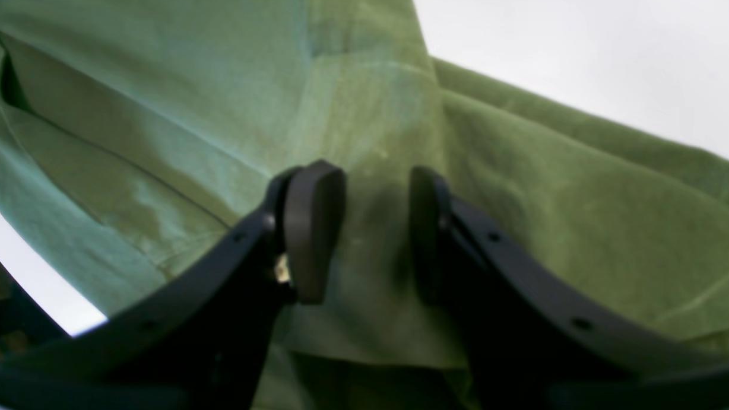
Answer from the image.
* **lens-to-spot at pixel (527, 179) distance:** 0.115 m
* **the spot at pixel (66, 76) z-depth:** 0.188 m
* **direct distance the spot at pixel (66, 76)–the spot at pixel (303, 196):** 0.200 m
